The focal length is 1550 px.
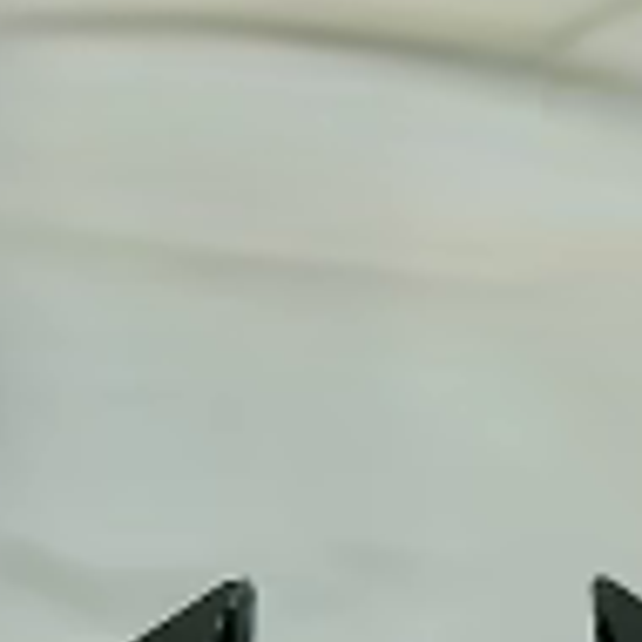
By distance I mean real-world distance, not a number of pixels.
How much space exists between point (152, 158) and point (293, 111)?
0.037m

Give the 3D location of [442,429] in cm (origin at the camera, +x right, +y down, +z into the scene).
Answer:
(2.8, 2.5, 34.9)

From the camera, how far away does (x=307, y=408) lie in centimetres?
36.1

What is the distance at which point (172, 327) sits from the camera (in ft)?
1.213

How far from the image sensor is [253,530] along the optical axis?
37.2 centimetres

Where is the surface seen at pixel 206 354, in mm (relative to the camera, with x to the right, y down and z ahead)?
(-27, 8, 368)

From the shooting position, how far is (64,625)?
0.398 m

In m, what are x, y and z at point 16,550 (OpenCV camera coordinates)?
(-0.079, 0.060, 0.399)

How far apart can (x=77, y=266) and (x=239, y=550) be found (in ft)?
0.260

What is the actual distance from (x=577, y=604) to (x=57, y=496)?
0.134 meters

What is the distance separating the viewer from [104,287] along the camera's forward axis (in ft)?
1.230

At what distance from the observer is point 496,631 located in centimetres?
35.3

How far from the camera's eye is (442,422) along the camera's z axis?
1.145ft

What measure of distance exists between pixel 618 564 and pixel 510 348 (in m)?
0.054

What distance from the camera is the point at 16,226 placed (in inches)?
15.02

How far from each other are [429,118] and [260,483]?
0.096 m

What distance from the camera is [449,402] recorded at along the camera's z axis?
347 mm
